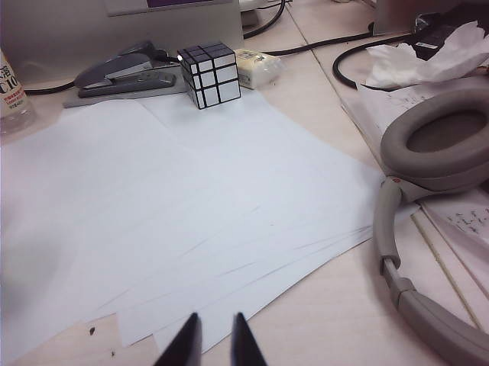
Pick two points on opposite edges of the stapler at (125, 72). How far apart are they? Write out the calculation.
Actual size ~ 5.3 cm
Edges: (123, 50), (128, 91)
Size in pixels = sqrt((128 - 123)**2 + (91 - 50)**2) = 41 px
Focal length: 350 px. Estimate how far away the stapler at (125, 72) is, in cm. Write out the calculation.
Depth = focal length * actual size / size in pixels = 350 * 5.3 / 41 = 45.2 cm
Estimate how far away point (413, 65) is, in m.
0.41
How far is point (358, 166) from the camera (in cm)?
31.5
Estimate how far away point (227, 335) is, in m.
0.21
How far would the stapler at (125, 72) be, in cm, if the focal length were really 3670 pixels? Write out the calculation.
Depth = focal length * actual size / size in pixels = 3670 * 5.3 / 41 = 474.4 cm
